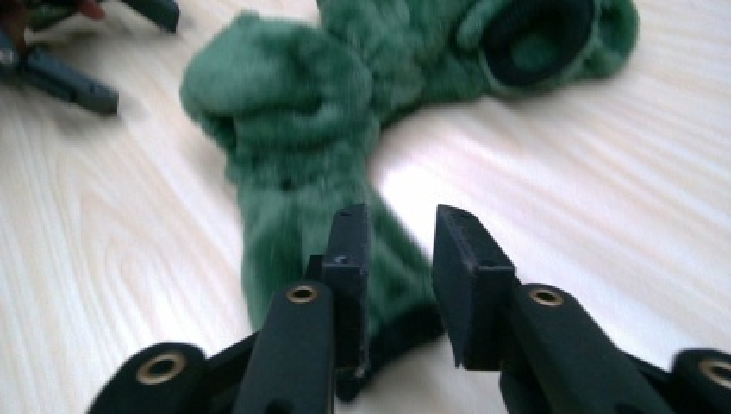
Prompt: what's the real distance pixel (21, 371) to pixel (121, 50)
A rough figure will do.
Response: approximately 22 centimeters

Prompt: Give me the range from the camera to pixel (297, 319). A rough figure will do.
Response: approximately 6 centimeters

Prompt: So how far is pixel (26, 349) from pixel (454, 37)? A rough figure will do.
Response: approximately 23 centimeters

Prompt: In this picture, how far from the camera is pixel (121, 50)? A rough figure will do.
Response: approximately 27 centimeters

